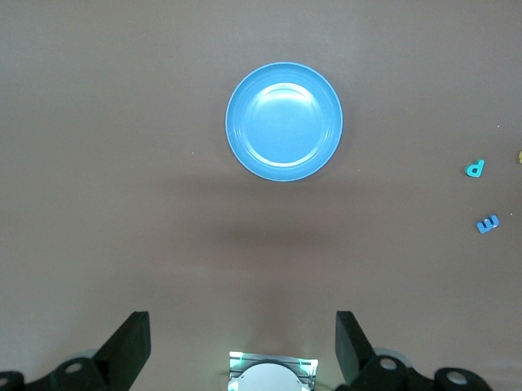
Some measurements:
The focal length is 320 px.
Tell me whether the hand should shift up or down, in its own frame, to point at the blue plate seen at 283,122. The gripper should go up.
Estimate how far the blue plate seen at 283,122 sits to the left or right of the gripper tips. Looks like 0.044 metres to the right.
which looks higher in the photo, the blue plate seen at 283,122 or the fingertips The blue plate seen at 283,122 is higher in the photo.
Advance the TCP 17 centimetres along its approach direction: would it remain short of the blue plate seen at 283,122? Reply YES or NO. YES
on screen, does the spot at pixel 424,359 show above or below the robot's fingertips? In the image, the spot at pixel 424,359 is below the robot's fingertips.
